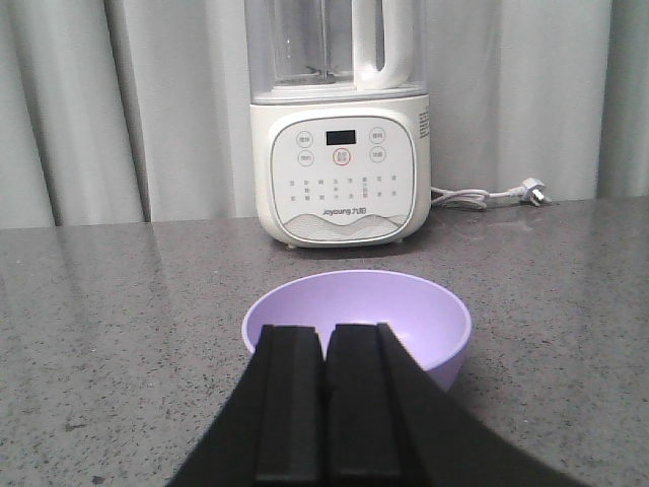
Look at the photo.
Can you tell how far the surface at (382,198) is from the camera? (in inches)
20.4in, roughly.
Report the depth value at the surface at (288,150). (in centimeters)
Maybe 50.9cm.
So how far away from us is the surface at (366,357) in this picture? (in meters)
Close to 0.098m.
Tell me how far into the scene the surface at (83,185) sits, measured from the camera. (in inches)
It's 28.7in away.
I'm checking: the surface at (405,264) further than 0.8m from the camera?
nope
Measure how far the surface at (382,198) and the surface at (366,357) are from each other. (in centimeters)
That's roughly 42.7cm.
